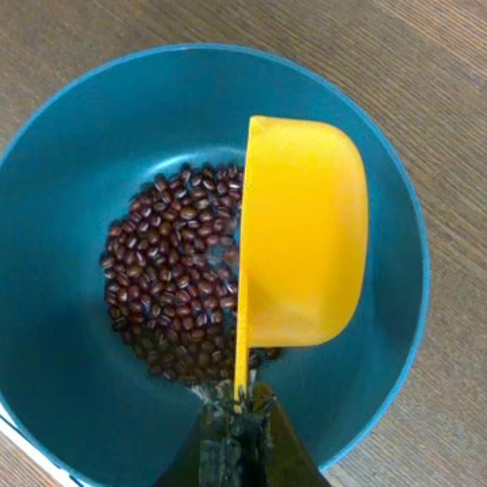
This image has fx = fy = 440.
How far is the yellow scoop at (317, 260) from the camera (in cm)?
11.1
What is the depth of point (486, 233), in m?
0.257
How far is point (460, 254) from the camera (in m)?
0.256
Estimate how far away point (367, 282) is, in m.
0.191
